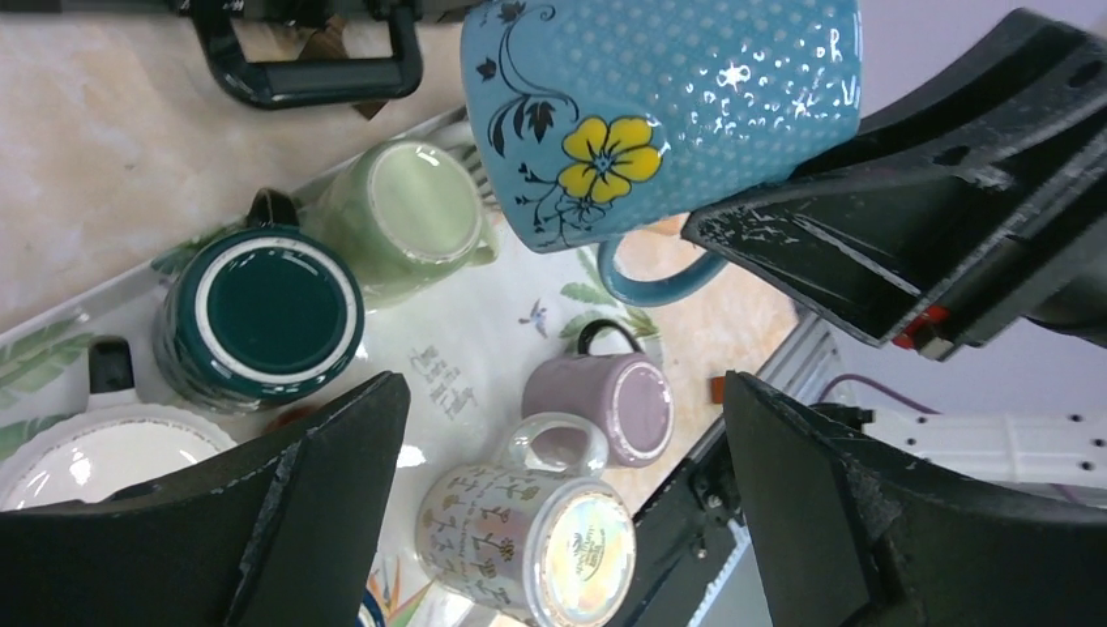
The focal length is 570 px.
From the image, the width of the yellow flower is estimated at 2.3 centimetres.
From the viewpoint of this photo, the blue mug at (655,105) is 14.8 centimetres away.
